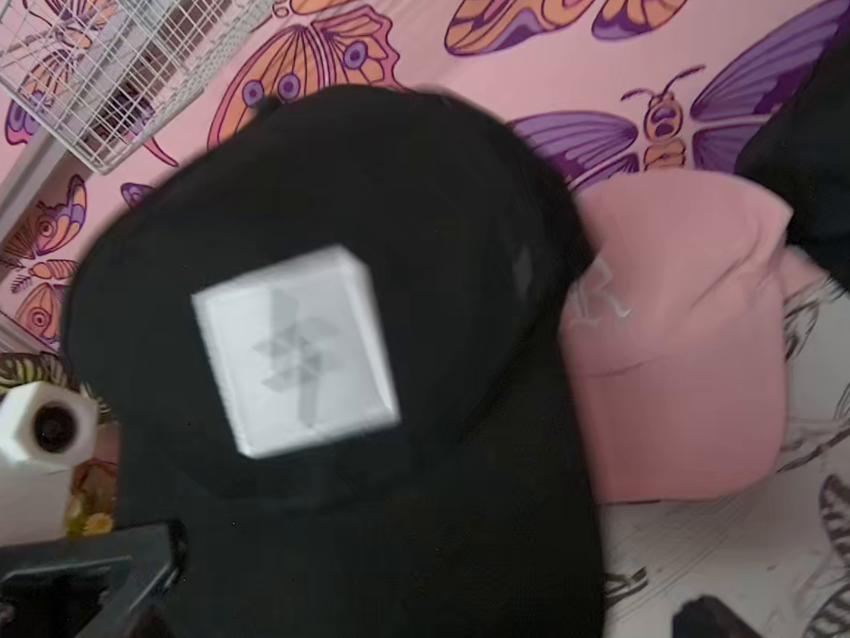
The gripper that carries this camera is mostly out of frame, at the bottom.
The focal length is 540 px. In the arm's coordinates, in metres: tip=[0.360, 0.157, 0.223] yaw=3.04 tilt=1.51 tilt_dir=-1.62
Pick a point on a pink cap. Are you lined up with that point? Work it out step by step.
Pink cap: pixel (683, 354)
Going straight down, the gripper lands: below the picture
Gap right in the picture: about 0.063 m
Gap up in the picture: about 0.206 m
Picture right, in the arm's axes = (cos(yaw), sin(yaw)) = (cos(3.04), sin(3.04)) = (-0.995, 0.101)
Picture up, in the arm's axes = (-sin(yaw), cos(yaw)) = (-0.101, -0.995)
Move = gap right * picture right + gap up * picture up = 0.063 * (-0.995, 0.101) + 0.206 * (-0.101, -0.995) = (-0.083, -0.199) m
Target = tip + move = (0.360, 0.157) + (-0.083, -0.199) = (0.277, -0.042) m
Length of the move = sqrt((-0.083)^2 + (-0.199)^2) = 0.216 m
Lined up (within 0.02 m)? 0.216 >= 0.02, so no
